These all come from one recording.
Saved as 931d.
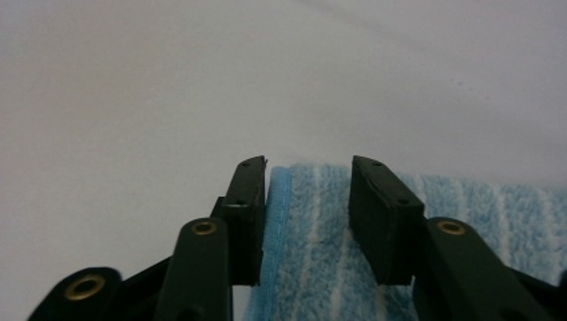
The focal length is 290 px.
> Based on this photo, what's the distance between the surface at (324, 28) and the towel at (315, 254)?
About 143 mm
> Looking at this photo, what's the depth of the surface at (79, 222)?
About 135 mm
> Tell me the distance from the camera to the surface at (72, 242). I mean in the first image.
About 131 mm
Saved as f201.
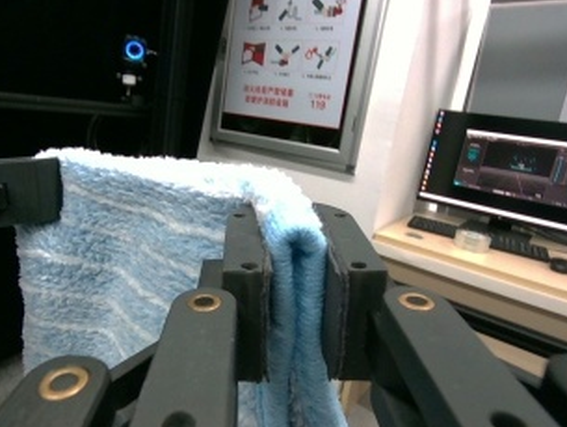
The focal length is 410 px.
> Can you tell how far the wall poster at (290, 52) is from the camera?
About 1375 mm
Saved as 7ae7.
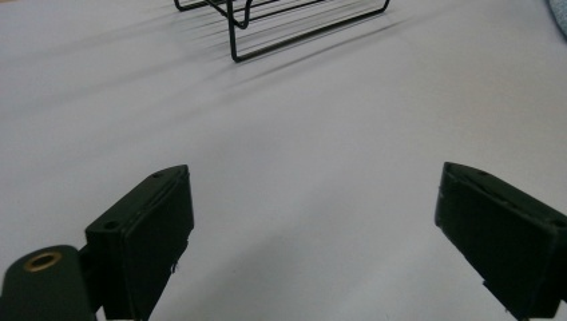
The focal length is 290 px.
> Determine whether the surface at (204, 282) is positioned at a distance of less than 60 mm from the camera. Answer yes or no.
No
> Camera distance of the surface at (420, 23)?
About 313 mm
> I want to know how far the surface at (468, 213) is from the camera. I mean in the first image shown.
About 95 mm
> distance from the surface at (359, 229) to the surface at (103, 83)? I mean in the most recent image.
About 208 mm
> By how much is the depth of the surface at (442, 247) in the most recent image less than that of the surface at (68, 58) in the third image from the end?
40 mm
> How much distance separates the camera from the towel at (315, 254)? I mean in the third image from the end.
About 108 mm
